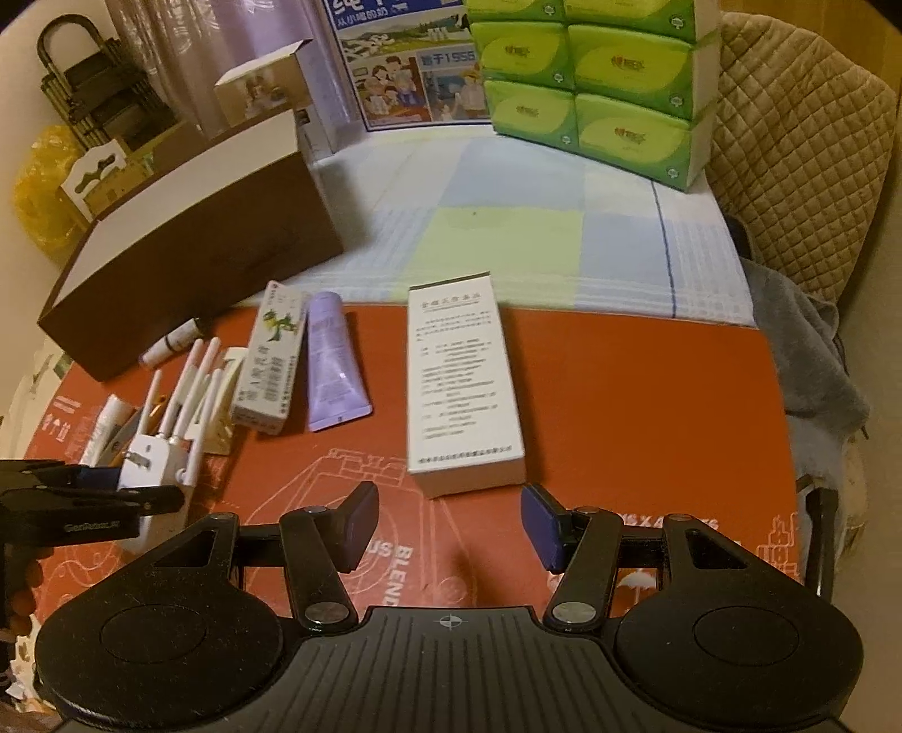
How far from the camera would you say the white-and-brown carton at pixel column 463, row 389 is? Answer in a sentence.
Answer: In camera coordinates, the white-and-brown carton at pixel column 463, row 389 has a depth of 23.2 centimeters.
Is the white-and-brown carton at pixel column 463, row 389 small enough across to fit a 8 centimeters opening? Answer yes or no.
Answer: Yes.
